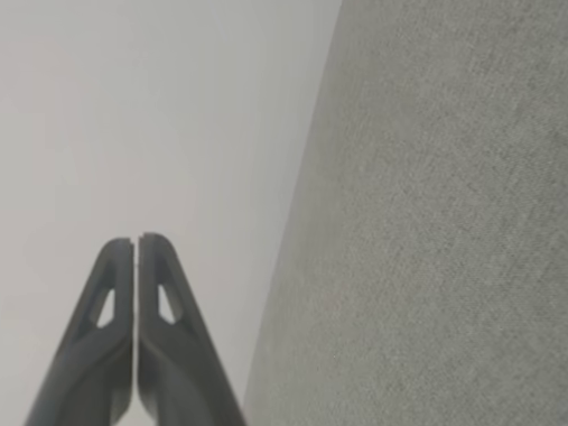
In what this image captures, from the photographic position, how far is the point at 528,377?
214mm

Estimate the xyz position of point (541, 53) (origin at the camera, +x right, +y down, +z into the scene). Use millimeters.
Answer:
(81, -52, 202)

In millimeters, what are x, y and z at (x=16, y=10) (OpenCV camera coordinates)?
(-219, -169, 414)

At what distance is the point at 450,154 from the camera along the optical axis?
9.86 inches

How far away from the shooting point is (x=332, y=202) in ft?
1.273

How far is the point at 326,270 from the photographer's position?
39.3 centimetres

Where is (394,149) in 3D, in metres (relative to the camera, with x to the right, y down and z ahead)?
(0.052, -0.032, 0.296)

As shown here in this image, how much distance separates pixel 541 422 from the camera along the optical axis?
0.210 metres

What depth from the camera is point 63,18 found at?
0.431 metres

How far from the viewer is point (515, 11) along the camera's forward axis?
0.213 metres

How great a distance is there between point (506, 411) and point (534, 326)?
0.035 m

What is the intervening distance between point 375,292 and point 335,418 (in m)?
0.106

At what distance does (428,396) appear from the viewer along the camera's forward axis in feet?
0.885

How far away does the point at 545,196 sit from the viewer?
20.4 cm
